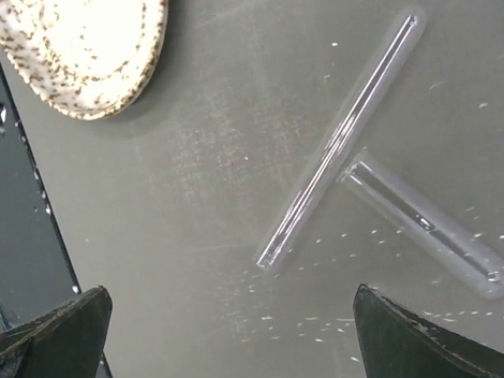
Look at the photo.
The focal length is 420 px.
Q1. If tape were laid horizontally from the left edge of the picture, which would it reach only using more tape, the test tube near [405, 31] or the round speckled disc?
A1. the test tube

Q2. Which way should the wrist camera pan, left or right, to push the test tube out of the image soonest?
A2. left

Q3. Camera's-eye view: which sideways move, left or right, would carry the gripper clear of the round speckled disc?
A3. right

